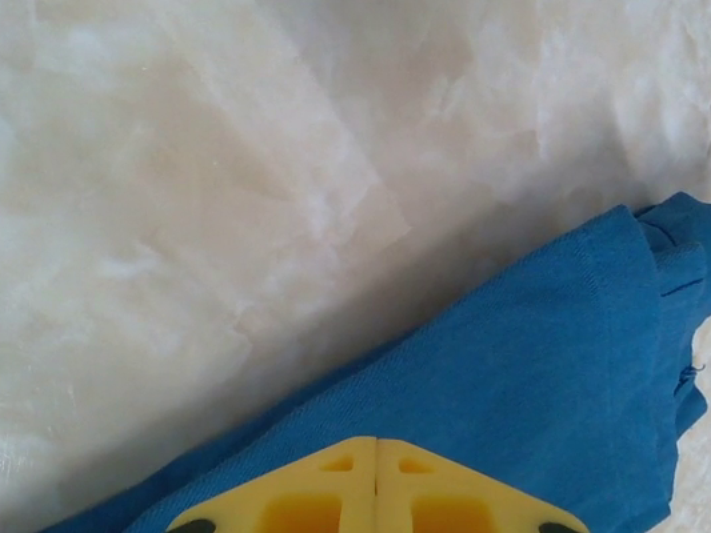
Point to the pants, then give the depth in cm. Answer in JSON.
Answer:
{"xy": [516, 376], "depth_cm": 21.3}

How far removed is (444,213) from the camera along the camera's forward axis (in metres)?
0.201

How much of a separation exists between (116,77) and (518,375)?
6.95 inches

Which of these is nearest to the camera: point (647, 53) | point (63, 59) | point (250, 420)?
point (63, 59)

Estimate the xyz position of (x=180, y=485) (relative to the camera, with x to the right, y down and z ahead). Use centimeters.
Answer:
(-6.1, 7.6, 18.2)

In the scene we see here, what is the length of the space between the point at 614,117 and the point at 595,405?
134 millimetres

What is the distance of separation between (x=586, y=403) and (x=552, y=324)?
0.060m

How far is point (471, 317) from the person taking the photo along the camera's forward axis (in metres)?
0.194

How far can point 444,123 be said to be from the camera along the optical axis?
0.187 m

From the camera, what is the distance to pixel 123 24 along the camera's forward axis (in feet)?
0.444

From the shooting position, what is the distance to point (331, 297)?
0.192 m

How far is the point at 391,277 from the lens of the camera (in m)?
0.200

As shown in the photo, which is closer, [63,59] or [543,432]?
[63,59]

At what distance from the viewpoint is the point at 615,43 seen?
8.20 inches

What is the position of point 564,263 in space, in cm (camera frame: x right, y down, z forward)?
(8.1, -0.1, 20.0)

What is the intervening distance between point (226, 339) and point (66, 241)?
58 millimetres

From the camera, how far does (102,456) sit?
0.174 metres

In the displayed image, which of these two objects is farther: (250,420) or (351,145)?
(250,420)
